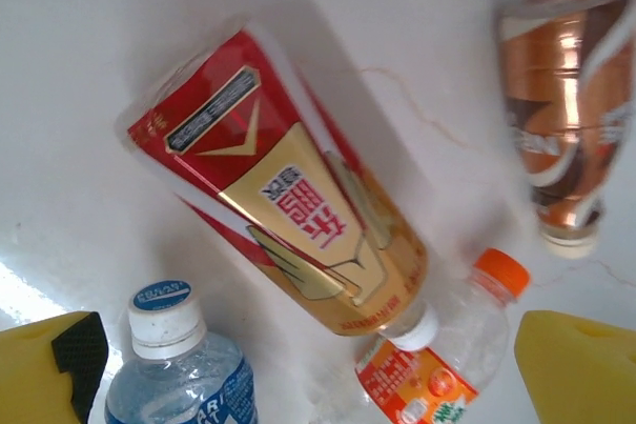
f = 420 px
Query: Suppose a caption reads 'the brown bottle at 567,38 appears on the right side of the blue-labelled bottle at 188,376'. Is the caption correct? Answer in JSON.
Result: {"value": "yes"}
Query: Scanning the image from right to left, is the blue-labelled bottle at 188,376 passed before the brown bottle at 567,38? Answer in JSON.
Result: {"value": "no"}
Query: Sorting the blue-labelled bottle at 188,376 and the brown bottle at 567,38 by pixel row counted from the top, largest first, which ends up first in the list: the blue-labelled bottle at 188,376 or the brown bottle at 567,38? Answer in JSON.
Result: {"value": "the blue-labelled bottle"}
